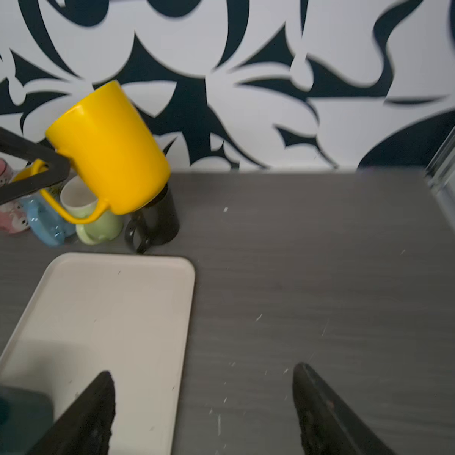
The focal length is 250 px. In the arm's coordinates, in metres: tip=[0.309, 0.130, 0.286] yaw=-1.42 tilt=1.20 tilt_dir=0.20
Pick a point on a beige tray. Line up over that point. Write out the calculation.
Beige tray: at (109, 308)
Spot straight below the gripper: (229, 440)
Gap right in the image ≈ -0.181 m
Gap up in the image ≈ 0.160 m
Image right, in the arm's axes = (cos(yaw), sin(yaw)) = (cos(-1.42), sin(-1.42)) = (0.150, -0.989)
Image up, in the arm's axes = (-sin(yaw), cos(yaw)) = (0.989, 0.150)
Move = gap right * image right + gap up * image up = -0.181 * (0.150, -0.989) + 0.160 * (0.989, 0.150) = (0.131, 0.203) m
Goal = tip + move = (0.309, 0.130) + (0.131, 0.203) = (0.440, 0.333) m
Distance to move = sqrt(0.131^2 + 0.203^2) = 0.242 m
Lined up before moving (within 0.02 m)? 0.242 >= 0.02, so no
